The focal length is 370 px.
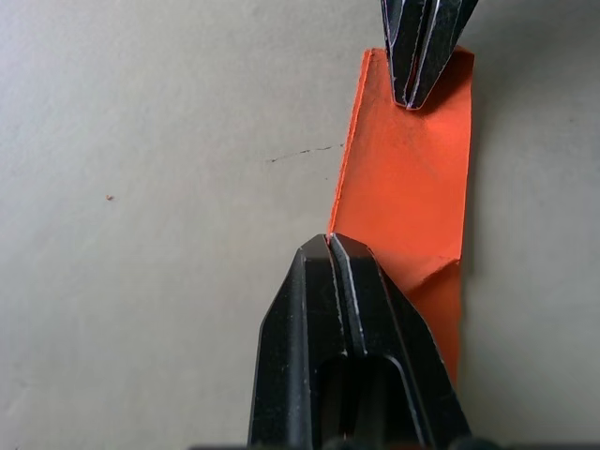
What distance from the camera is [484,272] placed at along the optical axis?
9.9 cm

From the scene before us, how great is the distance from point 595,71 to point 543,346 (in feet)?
0.316

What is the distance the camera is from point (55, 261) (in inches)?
4.32

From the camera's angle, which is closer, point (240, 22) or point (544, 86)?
point (544, 86)

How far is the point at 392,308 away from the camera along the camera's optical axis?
2.59 inches

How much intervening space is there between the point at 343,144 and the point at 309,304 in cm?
6.7

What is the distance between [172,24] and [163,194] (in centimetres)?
7.8

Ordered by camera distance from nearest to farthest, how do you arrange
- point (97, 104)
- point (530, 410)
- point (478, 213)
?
point (530, 410), point (478, 213), point (97, 104)

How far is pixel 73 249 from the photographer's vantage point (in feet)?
0.363

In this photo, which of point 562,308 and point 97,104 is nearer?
point 562,308

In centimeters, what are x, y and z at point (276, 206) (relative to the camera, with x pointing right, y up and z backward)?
(-0.7, 0.5, -11.2)

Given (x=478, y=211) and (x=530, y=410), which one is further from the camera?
(x=478, y=211)

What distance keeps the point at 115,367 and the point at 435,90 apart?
12.7 cm

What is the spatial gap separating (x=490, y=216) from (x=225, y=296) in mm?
79

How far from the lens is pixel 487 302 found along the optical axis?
0.096m

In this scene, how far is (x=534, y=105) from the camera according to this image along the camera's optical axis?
0.393 ft

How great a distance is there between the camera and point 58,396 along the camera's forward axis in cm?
9.4

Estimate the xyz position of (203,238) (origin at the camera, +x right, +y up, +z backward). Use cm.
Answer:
(-2.8, -0.4, -10.9)

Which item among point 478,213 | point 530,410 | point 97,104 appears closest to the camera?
point 530,410

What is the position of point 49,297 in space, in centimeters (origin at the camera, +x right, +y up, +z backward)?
(-7.2, -2.1, -10.5)

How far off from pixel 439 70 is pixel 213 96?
2.97 inches

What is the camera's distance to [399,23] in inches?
4.16

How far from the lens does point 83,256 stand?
4.32 inches
